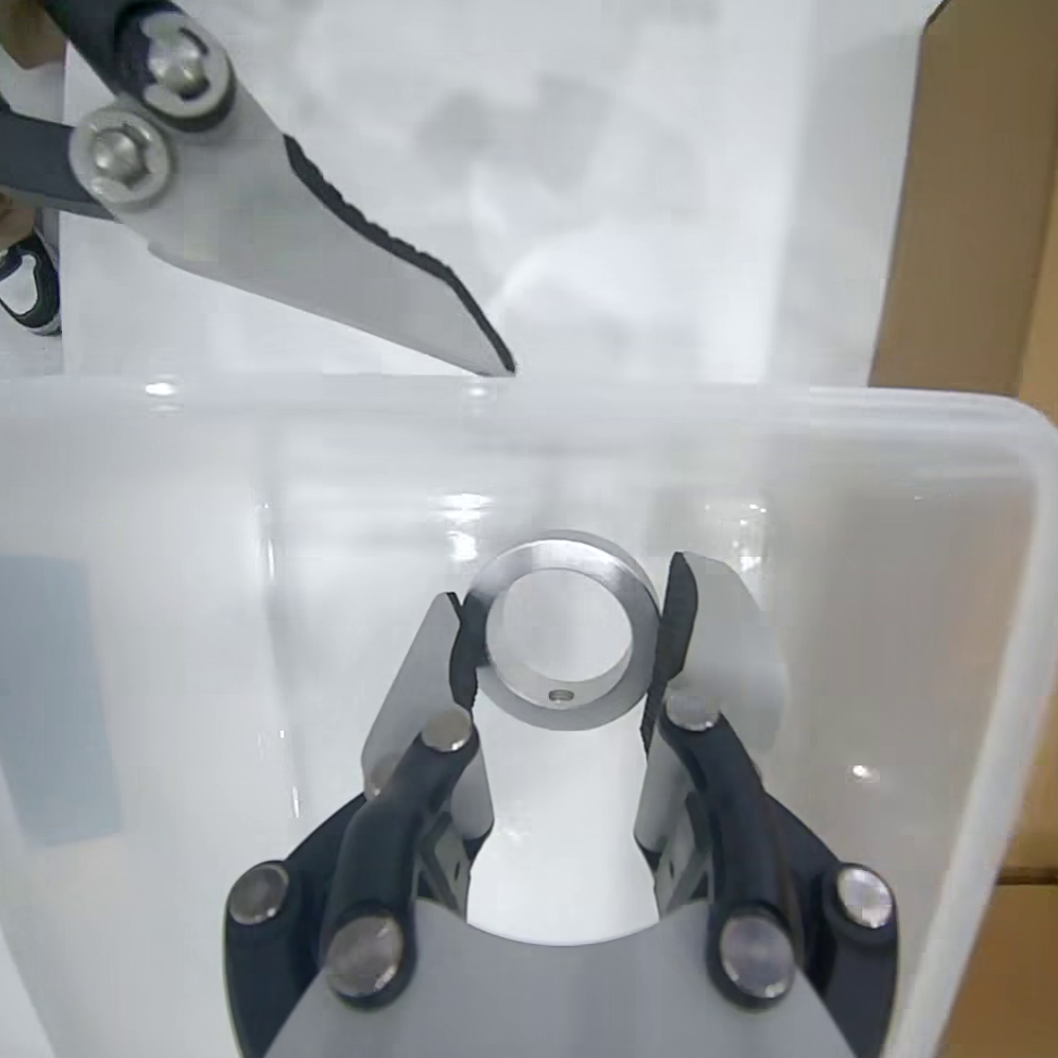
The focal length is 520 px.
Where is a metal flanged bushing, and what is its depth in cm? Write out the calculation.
Position in the image: (540, 699)
Endpoints: (550, 534), (583, 728)
Span in pixels = √((583 − 550)² + (728 − 534)²) = 197 px
True span ≈ 4.8 cm
Distance from the camera = focal length × true span ÷ span in pixels = 520 × 4.8 ÷ 197 = 12.7 cm
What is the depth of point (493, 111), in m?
0.150
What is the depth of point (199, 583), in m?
0.170
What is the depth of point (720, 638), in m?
0.099
